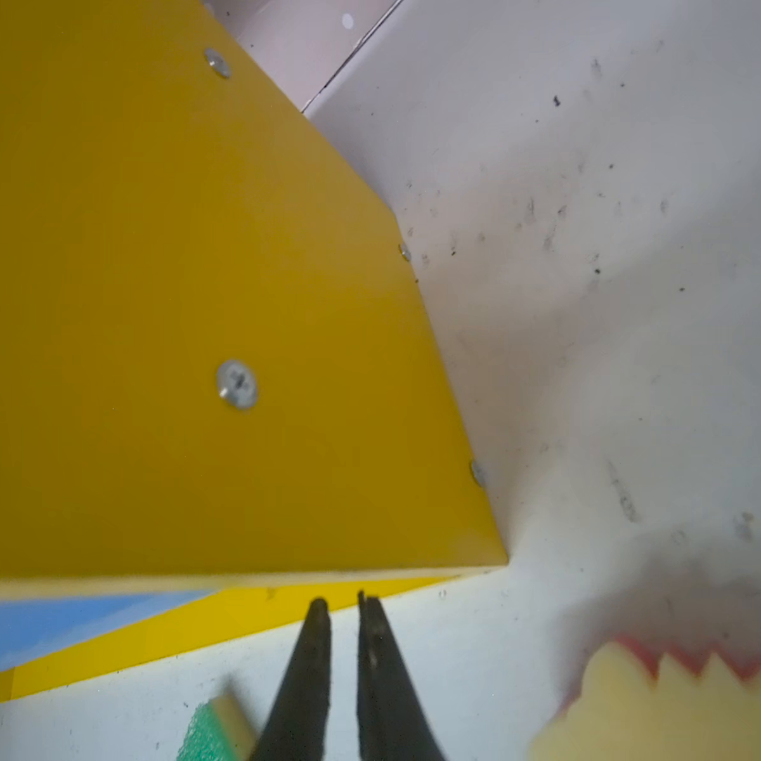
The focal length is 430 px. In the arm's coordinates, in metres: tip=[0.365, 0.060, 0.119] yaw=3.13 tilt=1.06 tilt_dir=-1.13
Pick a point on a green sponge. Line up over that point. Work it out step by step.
Green sponge: at (213, 735)
Going straight down, the gripper lands at: (513, 608)
Offset right in the image ≈ -0.165 m
Offset up in the image ≈ -0.061 m
Image right, in the arm's axes = (cos(yaw), sin(yaw)) = (cos(3.13), sin(3.13)) = (-1.000, 0.012)
Image up, in the arm's axes = (-sin(yaw), cos(yaw)) = (-0.012, -1.000)
Move = offset right × image right + offset up × image up = -0.165 × (-1.000, 0.012) + (-0.061) × (-0.012, -1.000) = (0.166, 0.059) m
New position = tip + move = (0.365, 0.060) + (0.166, 0.059) = (0.531, 0.119) m
Distance to move = √(0.166² + 0.059²) = 0.176 m
Lined up before moving (within 0.02 m)? 0.176 ≥ 0.02, so no
